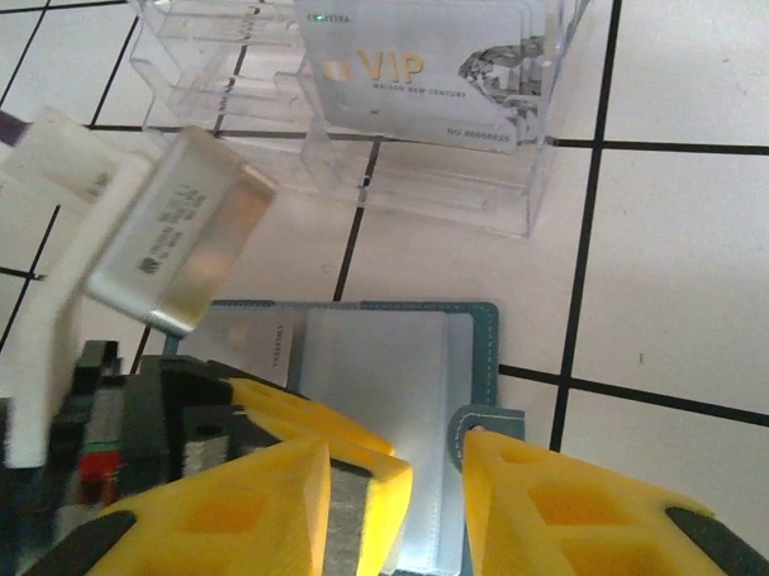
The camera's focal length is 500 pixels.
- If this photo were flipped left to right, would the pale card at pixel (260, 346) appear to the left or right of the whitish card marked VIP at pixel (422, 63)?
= right
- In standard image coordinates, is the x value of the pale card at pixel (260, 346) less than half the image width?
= yes
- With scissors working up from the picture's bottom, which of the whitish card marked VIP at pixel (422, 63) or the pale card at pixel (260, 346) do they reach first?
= the pale card
